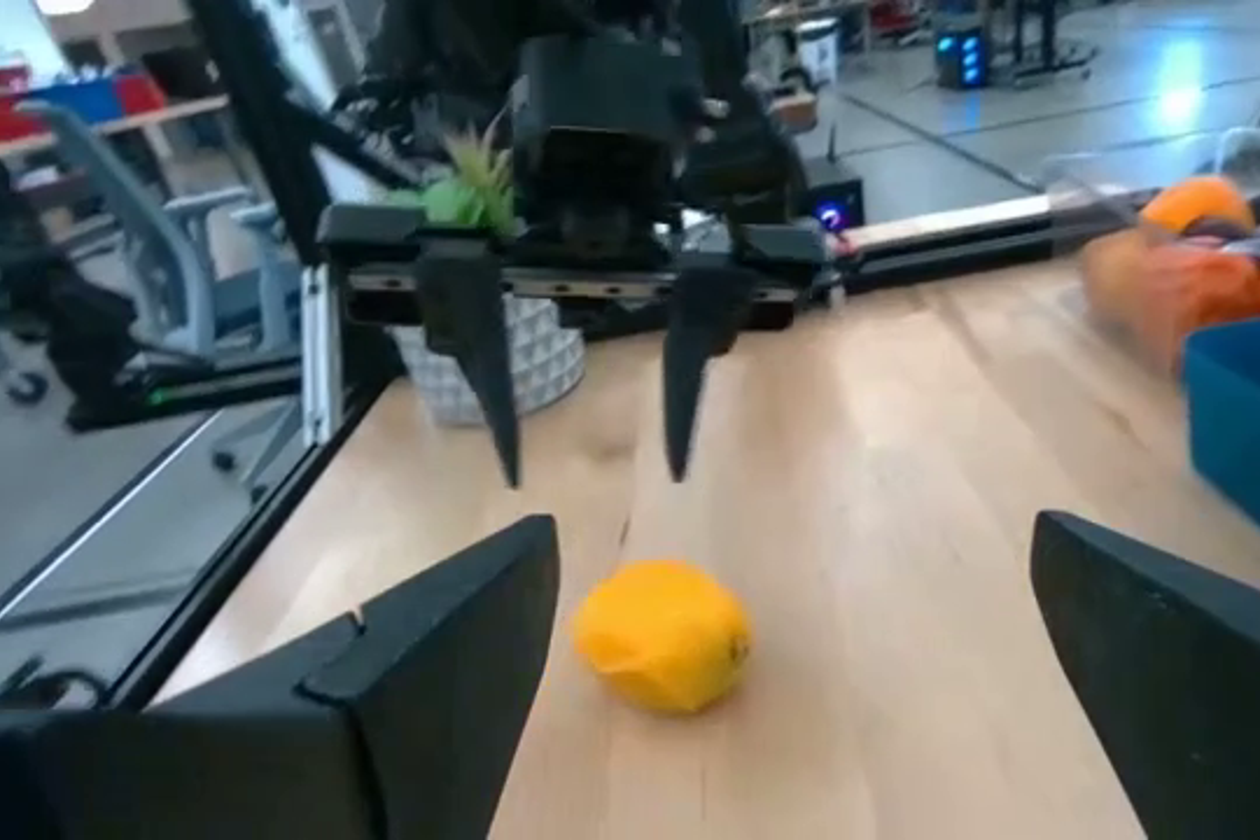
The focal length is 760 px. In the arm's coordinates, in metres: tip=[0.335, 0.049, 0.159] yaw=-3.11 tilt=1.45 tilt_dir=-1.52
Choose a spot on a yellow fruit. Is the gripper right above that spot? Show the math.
Yellow fruit: pixel (661, 638)
Where the gripper would land: below the picture
Error right in the picture ≈ -0.062 m
Error up in the picture ≈ 0.127 m
Picture right, in the arm's axes = (cos(yaw), sin(yaw)) = (cos(-3.11), sin(-3.11)) = (-1.000, -0.032)
Picture up, in the arm's axes = (-sin(yaw), cos(yaw)) = (0.032, -1.000)
Move = error right × picture right + error up × picture up = -0.062 × (-1.000, -0.032) + 0.127 × (0.032, -1.000) = (0.066, -0.125) m
Goal = tip + move = (0.335, 0.049) + (0.066, -0.125) = (0.401, -0.076) m
Length of the move = √(0.066² + (-0.125)²) = 0.141 m
Lined up (within 0.02 m)? 0.141 ≥ 0.02, so no
